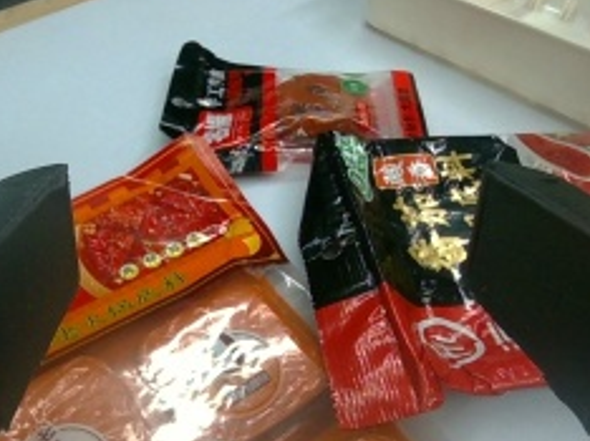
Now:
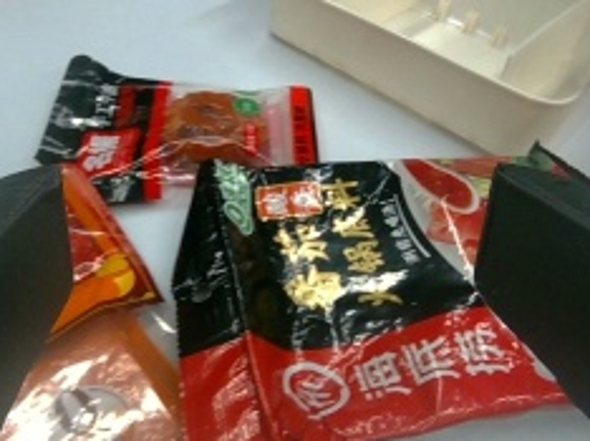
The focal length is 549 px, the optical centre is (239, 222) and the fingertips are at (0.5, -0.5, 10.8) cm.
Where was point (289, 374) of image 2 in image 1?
[422, 328]
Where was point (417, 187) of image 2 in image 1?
[535, 158]
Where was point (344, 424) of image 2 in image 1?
[486, 372]
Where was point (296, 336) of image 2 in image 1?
[424, 294]
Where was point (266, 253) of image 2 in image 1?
[387, 218]
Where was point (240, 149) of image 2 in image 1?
[354, 124]
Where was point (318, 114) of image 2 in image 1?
[422, 95]
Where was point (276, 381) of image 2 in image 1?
[414, 332]
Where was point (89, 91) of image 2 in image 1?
[199, 75]
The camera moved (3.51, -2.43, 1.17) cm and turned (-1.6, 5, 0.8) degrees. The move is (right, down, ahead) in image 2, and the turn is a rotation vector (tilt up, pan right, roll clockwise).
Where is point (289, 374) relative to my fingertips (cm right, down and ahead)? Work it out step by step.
In image 1: (422, 328)
Lens distortion: small
Without the rotation = (422, 328) rotated by (1.6, -5, -0.8) degrees = (371, 308)
Shift in x = 371 - 289 = 82 px
Pixels from centre = 371 - 239 = 132 px
Depth = (focal length * move right - pixels from centre * move ahead) / shift = (549 * 3.51 - 132 * 1.17) / 82 = (1926.99 - 154.44) / 82 = 1772.55 / 82 = 21.6 cm
Right of the camera = (x - centre x) * depth / focal length = (289 - 239) * 21.6 / 549 = 2.0 cm
Down from the camera = (y - centre y) * depth / focal length = (374 - 222) * 21.6 / 549 = 6.0 cm
From the fingertips = (right, down, depth) - fingertips = (2.0, 6.0, 21.6) - (0.5, -0.5, 10.8) = (1.5, 6.5, 10.8) cm
Would the fingertips close on that exact spot? no
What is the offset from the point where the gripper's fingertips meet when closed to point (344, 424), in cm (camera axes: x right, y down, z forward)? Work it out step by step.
In image 1: (486, 372)
Lens distortion: small
Without the rotation = (486, 372) rotated by (1.6, -5, -0.8) degrees = (431, 348)
Shift in x = 431 - 344 = 87 px
Pixels from centre = 431 - 239 = 192 px
Depth = (focal length * move right - pixels from centre * move ahead) / shift = (549 * 3.51 - 192 * 1.17) / 87 = (1926.99 - 224.64) / 87 = 1702.35 / 87 = 19.6 cm
Right of the camera = (x - centre x) * depth / focal length = (344 - 239) * 19.6 / 549 = 3.7 cm
Down from the camera = (y - centre y) * depth / focal length = (424 - 222) * 19.6 / 549 = 7.2 cm
From the fingertips = (right, down, depth) - fingertips = (3.7, 7.2, 19.6) - (0.5, -0.5, 10.8) = (3.2, 7.7, 8.8) cm
Would the fingertips close on that exact spot? no
